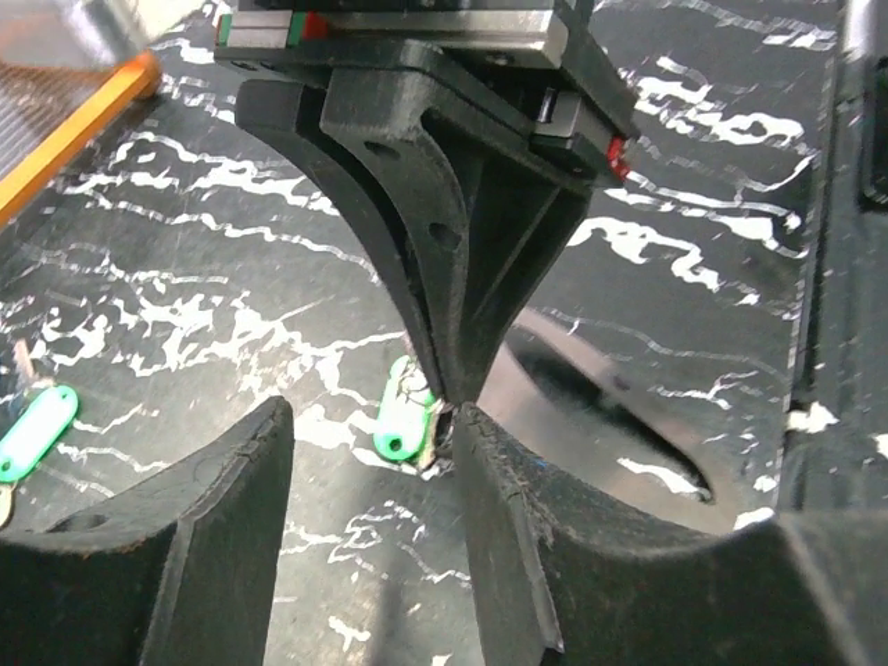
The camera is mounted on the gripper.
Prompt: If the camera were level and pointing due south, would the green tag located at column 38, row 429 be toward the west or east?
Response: East.

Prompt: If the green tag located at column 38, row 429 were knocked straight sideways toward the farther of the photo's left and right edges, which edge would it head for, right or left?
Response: Right.

